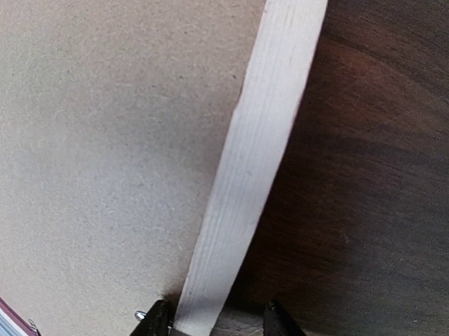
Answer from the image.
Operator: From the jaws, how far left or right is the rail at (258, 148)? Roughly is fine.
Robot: right by 0.01 m
